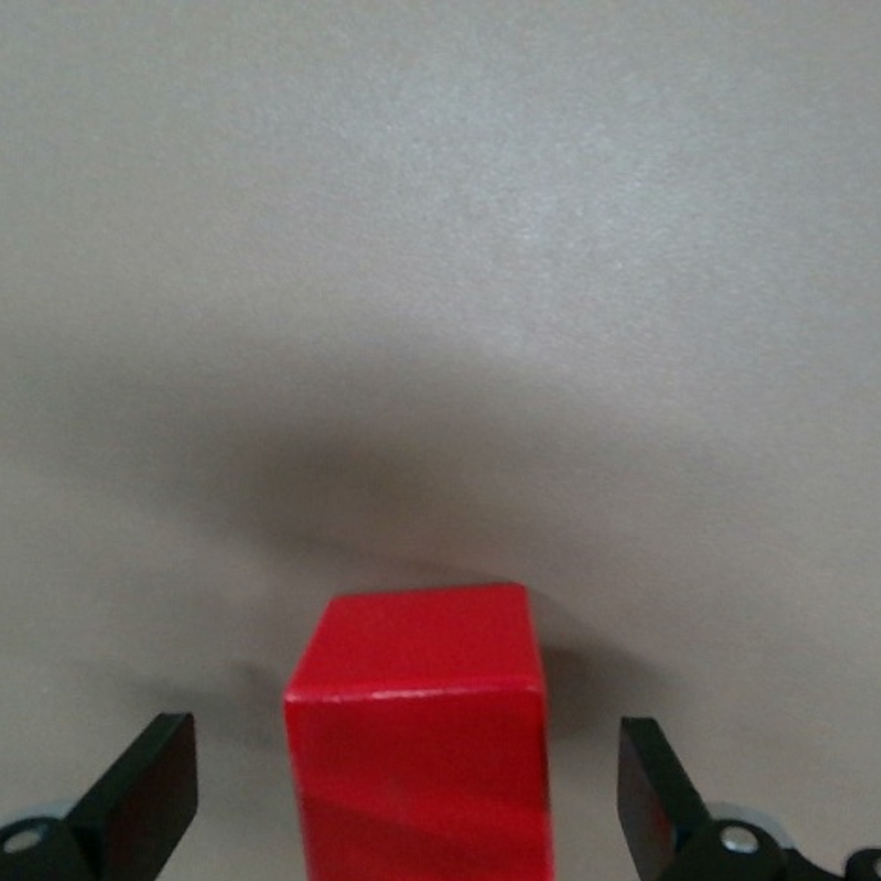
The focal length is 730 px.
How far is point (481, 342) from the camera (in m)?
0.165
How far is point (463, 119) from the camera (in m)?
0.155
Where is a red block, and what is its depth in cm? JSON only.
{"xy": [417, 686], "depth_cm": 13.0}
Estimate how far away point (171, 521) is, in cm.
17.5
